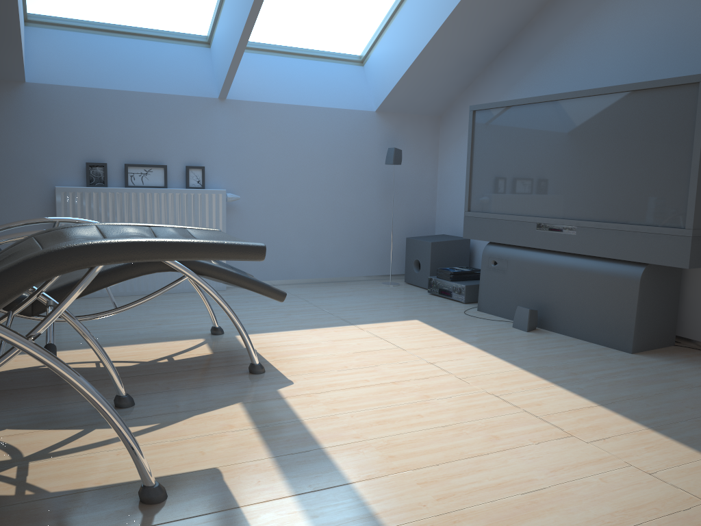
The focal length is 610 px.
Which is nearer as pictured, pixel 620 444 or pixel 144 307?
pixel 620 444

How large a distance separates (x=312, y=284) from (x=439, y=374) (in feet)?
8.24

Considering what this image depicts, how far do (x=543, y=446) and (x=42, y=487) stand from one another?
158cm

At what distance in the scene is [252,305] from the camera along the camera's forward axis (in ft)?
14.1

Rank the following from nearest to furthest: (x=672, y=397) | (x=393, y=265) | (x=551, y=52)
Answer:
(x=672, y=397) < (x=551, y=52) < (x=393, y=265)

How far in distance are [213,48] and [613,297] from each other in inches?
137

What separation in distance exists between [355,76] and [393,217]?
1.32m

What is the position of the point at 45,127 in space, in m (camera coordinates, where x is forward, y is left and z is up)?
(4.24, 2.13, 0.95)

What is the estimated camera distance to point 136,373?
8.99 feet

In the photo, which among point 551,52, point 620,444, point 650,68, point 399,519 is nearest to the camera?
point 399,519

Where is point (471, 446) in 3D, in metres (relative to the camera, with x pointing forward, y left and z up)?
(2.07, -0.41, -0.62)

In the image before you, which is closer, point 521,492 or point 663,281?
point 521,492

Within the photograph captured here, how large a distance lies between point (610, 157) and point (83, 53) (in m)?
3.68

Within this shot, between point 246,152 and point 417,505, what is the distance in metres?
3.71

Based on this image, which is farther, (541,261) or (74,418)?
(541,261)

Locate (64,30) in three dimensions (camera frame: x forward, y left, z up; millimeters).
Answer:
(4441, 2091, 1700)

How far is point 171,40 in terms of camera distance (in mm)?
4780

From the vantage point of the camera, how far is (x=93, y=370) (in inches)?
109

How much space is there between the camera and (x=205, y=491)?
1.73m

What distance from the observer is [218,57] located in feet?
15.4

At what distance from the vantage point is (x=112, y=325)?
3608 mm

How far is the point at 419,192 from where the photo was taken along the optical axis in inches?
222

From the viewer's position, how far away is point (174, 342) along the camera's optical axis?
129 inches
